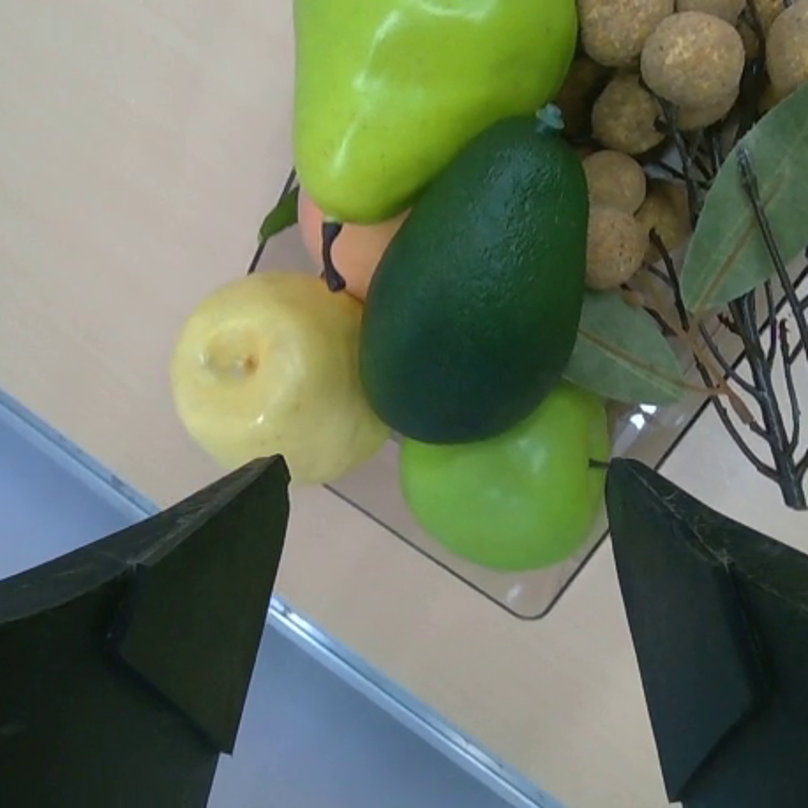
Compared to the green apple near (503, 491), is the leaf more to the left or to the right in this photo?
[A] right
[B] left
A
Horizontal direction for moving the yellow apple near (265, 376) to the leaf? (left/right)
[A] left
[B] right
B
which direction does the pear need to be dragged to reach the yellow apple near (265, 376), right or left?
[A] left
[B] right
A
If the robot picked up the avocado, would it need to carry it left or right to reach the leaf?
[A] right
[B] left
A
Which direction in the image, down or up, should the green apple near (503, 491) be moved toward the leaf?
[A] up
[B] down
A
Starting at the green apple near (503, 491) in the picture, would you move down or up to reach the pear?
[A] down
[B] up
B
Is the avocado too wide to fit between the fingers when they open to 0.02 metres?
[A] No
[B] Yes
B
